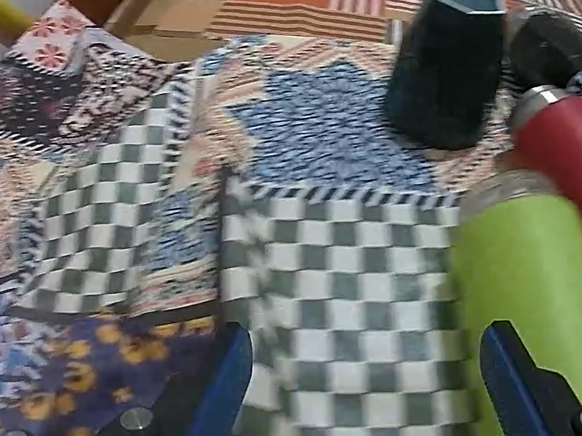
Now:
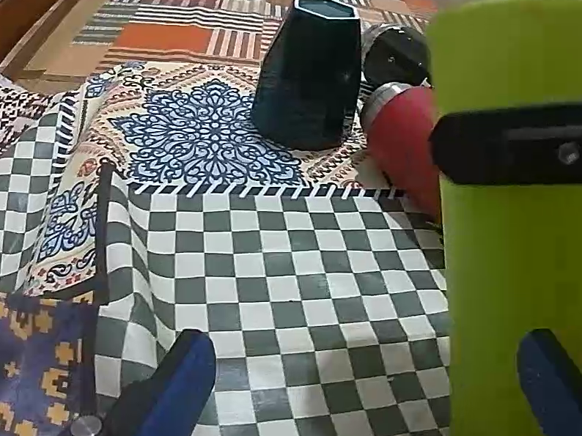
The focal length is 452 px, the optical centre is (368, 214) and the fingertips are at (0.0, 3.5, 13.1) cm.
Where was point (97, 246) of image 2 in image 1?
[215, 266]
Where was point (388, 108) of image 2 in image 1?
[539, 117]
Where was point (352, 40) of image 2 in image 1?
[496, 32]
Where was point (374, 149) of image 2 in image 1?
[519, 159]
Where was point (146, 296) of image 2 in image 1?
[265, 326]
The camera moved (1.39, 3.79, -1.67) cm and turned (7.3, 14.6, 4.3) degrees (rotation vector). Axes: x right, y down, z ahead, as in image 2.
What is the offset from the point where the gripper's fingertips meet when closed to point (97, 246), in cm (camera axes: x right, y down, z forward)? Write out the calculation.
Match in image 1: (215, 266)
Lens distortion: large, but it has little effect on this depth
With the camera's turn undone = (215, 266) rotated by (-7.3, -14.6, -4.3) degrees = (72, 355)
Parallax in y = 355 − 246 = 109 px
Pixels from centre = 355 − 214 = 141 px
Depth = (focal length × move down − pixels from centre × move ahead) ÷ parallax = (452 × 3.79 − 141 × (-1.67)) ÷ 109 = (1713.08 − (-235.47)) ÷ 109 = 1948.55 ÷ 109 = 17.9 cm
Right of the camera ≈ -12.4 cm
Down from the camera ≈ 1.4 cm
From the fingertips = (right, down, depth) − fingertips = (-12.4, 1.4, 17.9) − (0.0, 3.5, 13.1) = (-12.4, -2.1, 4.8) cm
Between the fingers? no
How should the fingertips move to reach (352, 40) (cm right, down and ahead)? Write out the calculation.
Match in image 1: (496, 32)
Lens distortion: large, but it has little effect on this depth
With the camera's turn undone = (496, 32) rotated by (-7.3, -14.6, -4.3) degrees = (364, 97)
Parallax in y = 97 − 40 = 57 px
Pixels from centre = 97 − 214 = -117 px
Depth = (focal length × move down − pixels from centre × move ahead) ÷ parallax = (452 × 3.79 − (-117) × (-1.67)) ÷ 57 = (1713.08 − 195.39) ÷ 57 = 1517.69 ÷ 57 = 26.6 cm
Right of the camera ≈ -1.0 cm
Down from the camera ≈ -10.9 cm
From the fingertips = (right, down, depth) − fingertips = (-1.0, -10.9, 26.6) − (0.0, 3.5, 13.1) = (-1.0, -14.4, 13.5) cm
Between the fingers? no
